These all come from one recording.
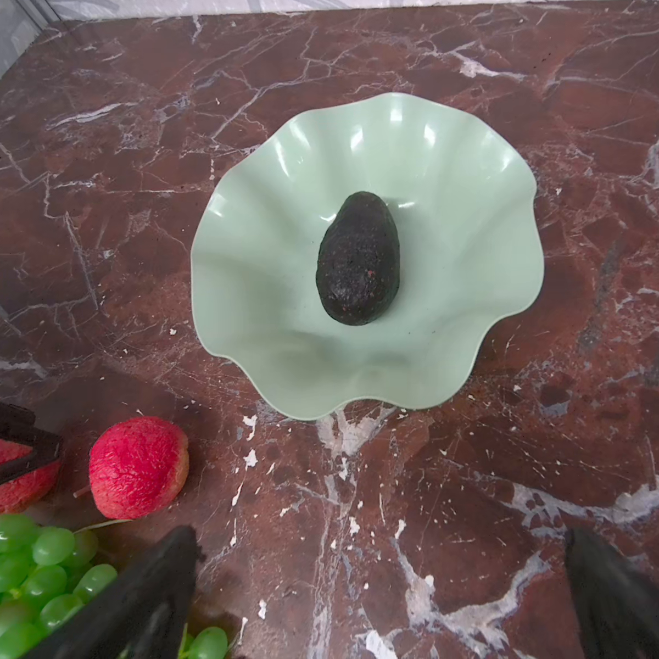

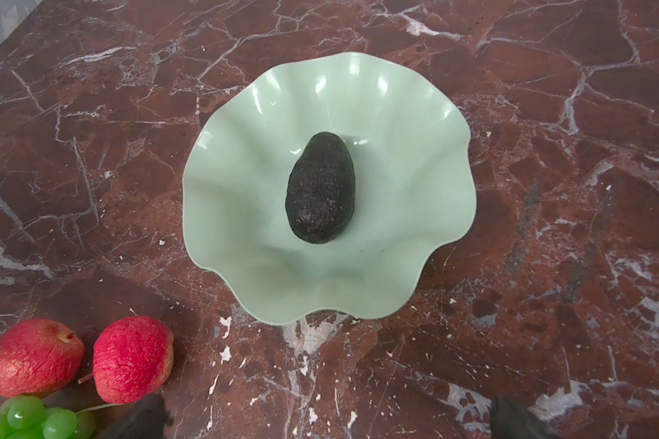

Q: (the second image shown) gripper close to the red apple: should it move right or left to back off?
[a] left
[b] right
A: b
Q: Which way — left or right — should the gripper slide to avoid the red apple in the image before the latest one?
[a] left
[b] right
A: b
